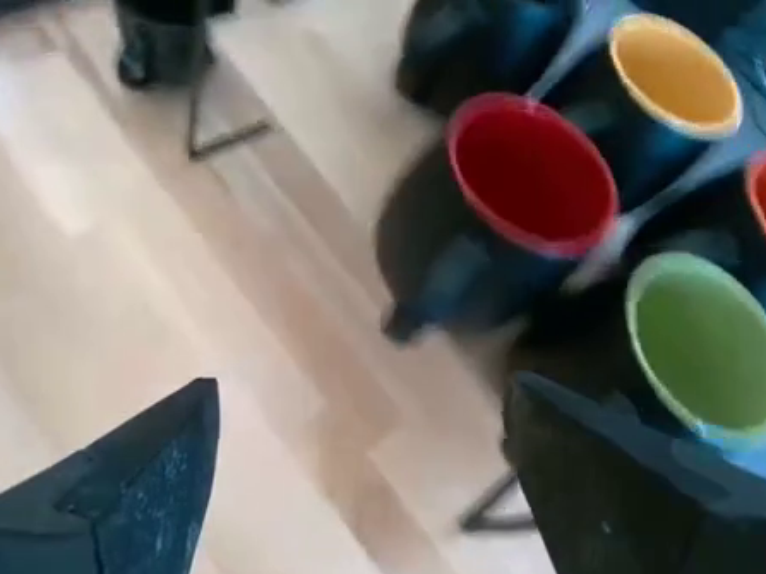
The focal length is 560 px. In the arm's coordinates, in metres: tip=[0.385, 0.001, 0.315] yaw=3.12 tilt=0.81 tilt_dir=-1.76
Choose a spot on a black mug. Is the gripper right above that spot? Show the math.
Black mug: pixel (480, 43)
Spot straight below the gripper: (245, 524)
Error right in the picture ≈ 0.111 m
Error up in the picture ≈ 0.260 m
Picture right, in the arm's axes = (cos(yaw), sin(yaw)) = (cos(3.12), sin(3.12)) = (-1.000, 0.022)
Picture up, in the arm's axes = (-sin(yaw), cos(yaw)) = (-0.022, -1.000)
Move = error right × picture right + error up × picture up = 0.111 × (-1.000, 0.022) + 0.260 × (-0.022, -1.000) = (-0.117, -0.258) m
Goal = tip + move = (0.385, 0.001) + (-0.117, -0.258) = (0.268, -0.257) m
Length of the move = √((-0.117)² + (-0.258)²) = 0.283 m
Lined up (within 0.02 m)? 0.283 ≥ 0.02, so no
